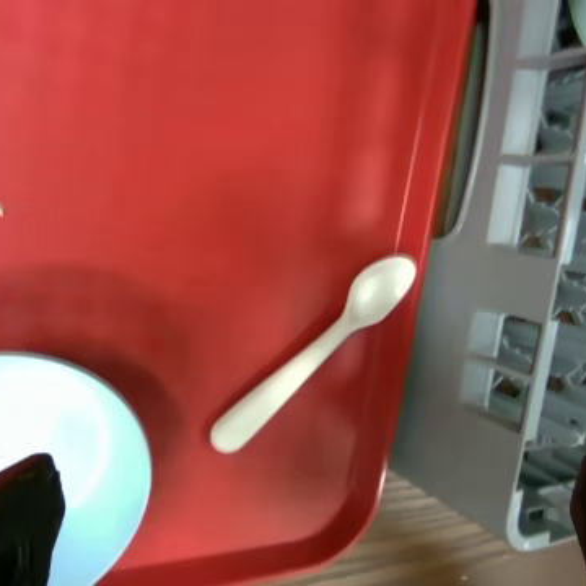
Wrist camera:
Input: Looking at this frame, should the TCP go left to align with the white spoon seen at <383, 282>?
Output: No
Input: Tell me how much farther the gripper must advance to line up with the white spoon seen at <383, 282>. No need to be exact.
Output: 22 cm
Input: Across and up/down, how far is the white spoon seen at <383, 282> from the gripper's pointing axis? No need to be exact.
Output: Right: 4 cm / down: 6 cm
